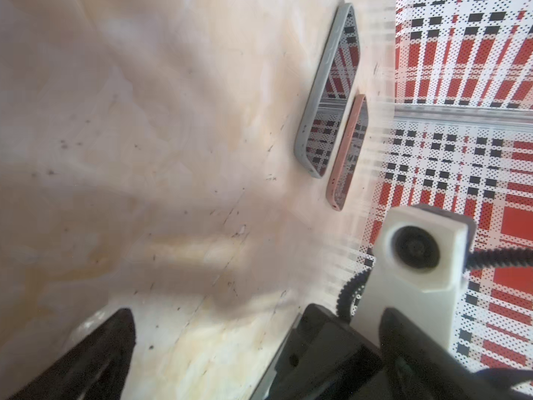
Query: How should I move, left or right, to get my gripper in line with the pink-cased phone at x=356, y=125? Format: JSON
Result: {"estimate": "right"}
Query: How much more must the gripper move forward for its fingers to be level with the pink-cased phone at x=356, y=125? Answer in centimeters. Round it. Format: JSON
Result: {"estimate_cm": 27}
